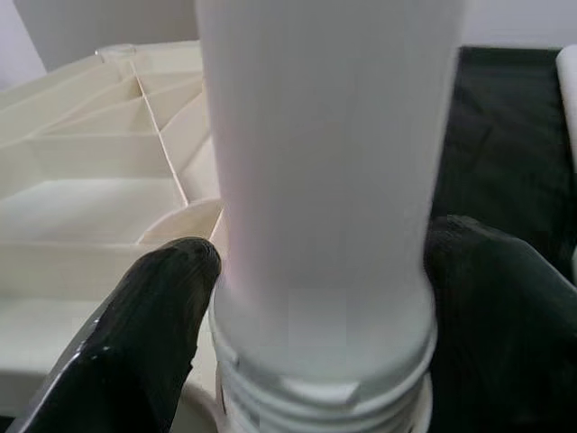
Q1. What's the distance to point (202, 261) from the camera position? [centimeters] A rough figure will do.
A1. 8 cm

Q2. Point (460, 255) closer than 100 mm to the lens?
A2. Yes

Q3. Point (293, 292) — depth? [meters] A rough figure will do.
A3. 0.06 m

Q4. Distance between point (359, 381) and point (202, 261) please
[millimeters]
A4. 42 mm

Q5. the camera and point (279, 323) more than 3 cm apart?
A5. Yes

